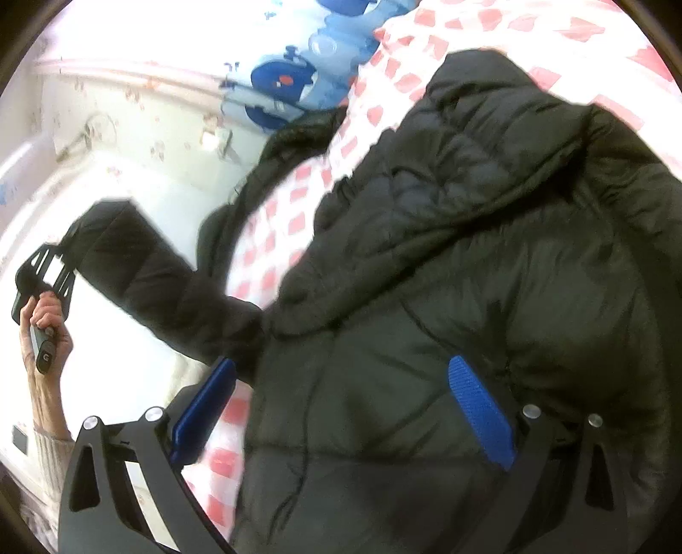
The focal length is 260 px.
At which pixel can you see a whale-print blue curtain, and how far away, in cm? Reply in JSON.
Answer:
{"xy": [289, 80], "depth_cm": 76.9}

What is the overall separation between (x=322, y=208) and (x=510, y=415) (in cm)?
48.2

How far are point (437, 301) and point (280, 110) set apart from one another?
3.441 feet

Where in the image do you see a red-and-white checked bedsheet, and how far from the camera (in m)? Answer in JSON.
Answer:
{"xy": [277, 222], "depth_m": 0.770}

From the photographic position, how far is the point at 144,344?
730mm

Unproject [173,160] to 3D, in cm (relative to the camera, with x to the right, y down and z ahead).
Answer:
(-90.4, -66.6, 107.2)

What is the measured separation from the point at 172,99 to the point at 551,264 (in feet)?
4.487

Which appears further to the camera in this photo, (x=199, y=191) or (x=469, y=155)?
(x=199, y=191)

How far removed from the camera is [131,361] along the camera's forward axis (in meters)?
0.672

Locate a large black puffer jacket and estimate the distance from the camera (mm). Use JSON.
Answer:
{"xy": [468, 264], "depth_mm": 150}

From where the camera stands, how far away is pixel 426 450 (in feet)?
0.417

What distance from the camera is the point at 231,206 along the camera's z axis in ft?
3.070

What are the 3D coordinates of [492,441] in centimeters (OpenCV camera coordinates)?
(4.9, 5.1, 6.4)

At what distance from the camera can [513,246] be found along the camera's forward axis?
0.124 metres

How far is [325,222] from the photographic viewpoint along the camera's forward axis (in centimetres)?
48.8

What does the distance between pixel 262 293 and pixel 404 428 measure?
0.593 m

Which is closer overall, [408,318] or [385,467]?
[385,467]

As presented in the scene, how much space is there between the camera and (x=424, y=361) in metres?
0.158

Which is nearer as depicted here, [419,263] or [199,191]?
[419,263]

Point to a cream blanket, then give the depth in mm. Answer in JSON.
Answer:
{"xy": [187, 375], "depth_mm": 510}

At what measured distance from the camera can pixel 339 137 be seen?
0.702 meters
